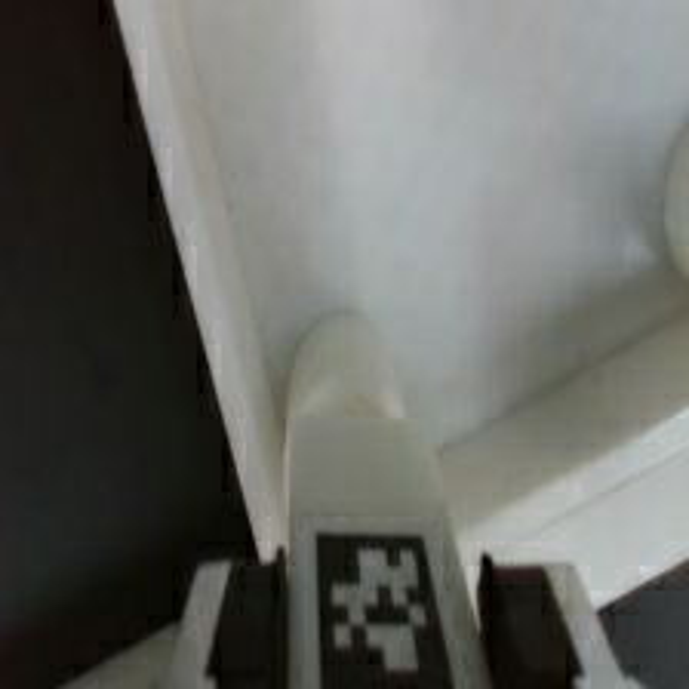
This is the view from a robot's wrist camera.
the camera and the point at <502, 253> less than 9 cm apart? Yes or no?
No.

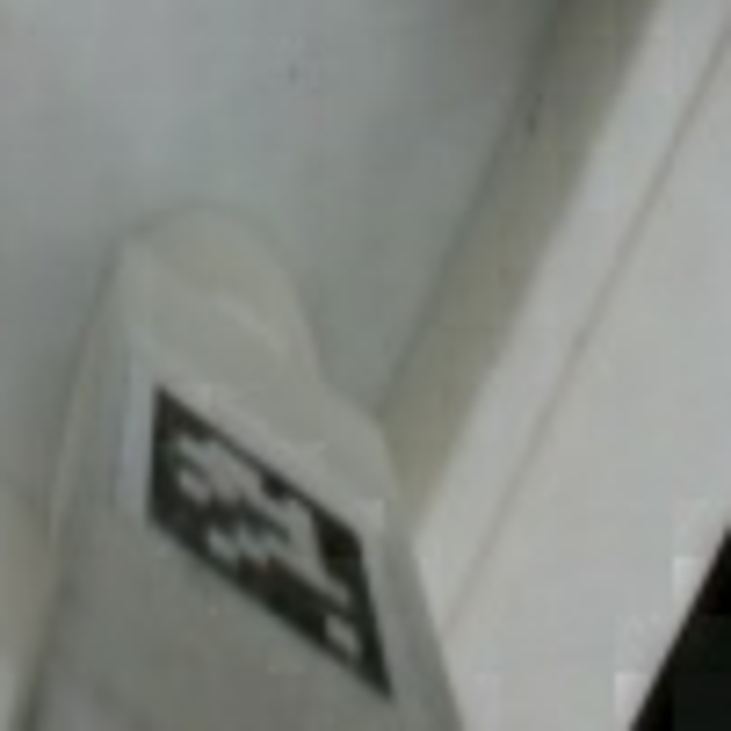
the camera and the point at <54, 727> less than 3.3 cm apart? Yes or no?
No.

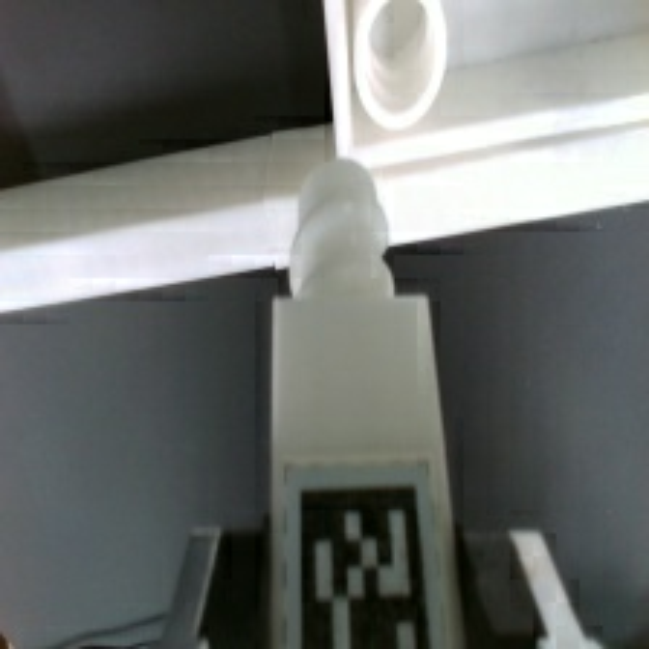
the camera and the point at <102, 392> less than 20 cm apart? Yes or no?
No.

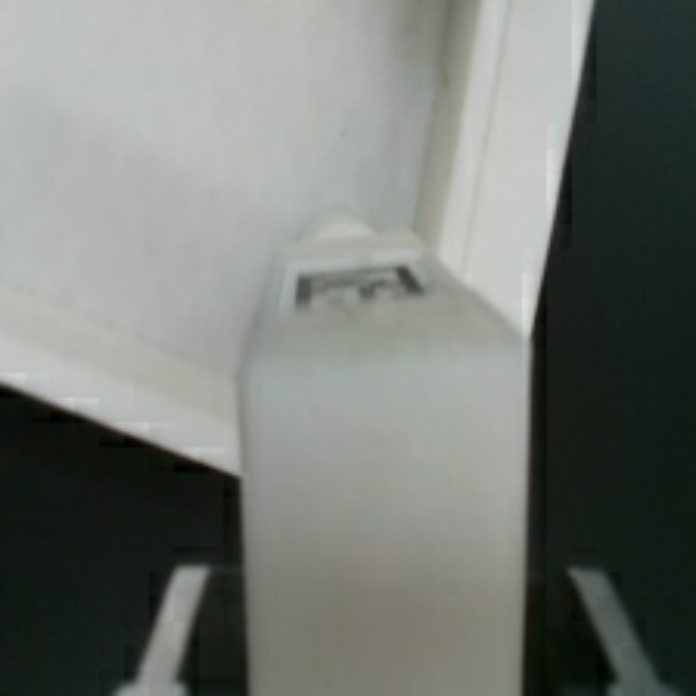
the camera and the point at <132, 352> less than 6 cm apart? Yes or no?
No.

